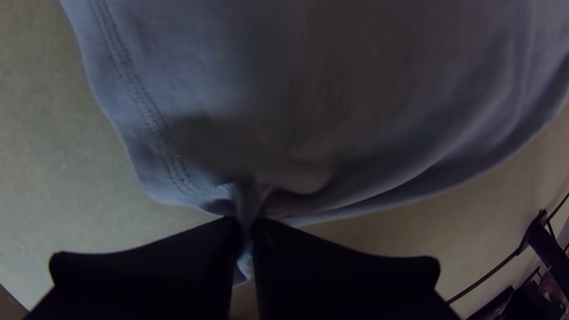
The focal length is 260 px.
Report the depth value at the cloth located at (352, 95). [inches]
The cloth located at (352, 95) sits about 3.8 inches away.

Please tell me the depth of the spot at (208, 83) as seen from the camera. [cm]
Its depth is about 8.6 centimetres.

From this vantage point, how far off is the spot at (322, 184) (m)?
The depth is 0.111 metres.

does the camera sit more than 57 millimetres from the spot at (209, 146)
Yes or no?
yes

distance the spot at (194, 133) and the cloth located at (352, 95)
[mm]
Best guess: 61 millimetres.

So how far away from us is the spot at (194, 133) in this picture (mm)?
It's roughly 92 millimetres from the lens.

